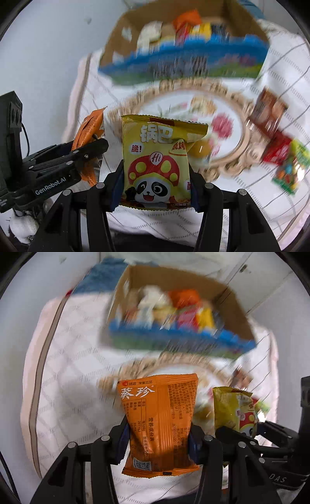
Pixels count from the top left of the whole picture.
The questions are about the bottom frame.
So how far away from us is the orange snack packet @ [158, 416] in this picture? The orange snack packet @ [158, 416] appears at a camera distance of 93 mm.
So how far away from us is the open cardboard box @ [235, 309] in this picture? The open cardboard box @ [235, 309] appears at a camera distance of 239 mm.
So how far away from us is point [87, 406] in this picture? Point [87, 406] appears at a camera distance of 237 mm.
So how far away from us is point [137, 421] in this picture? Point [137, 421] appears at a camera distance of 93 mm.
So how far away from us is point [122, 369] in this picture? Point [122, 369] appears at a camera distance of 262 mm.
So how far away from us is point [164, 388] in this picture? Point [164, 388] appears at a camera distance of 101 mm.
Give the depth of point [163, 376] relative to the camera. Point [163, 376] is at a depth of 107 mm.
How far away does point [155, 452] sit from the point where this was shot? The photo places point [155, 452] at a depth of 86 mm.
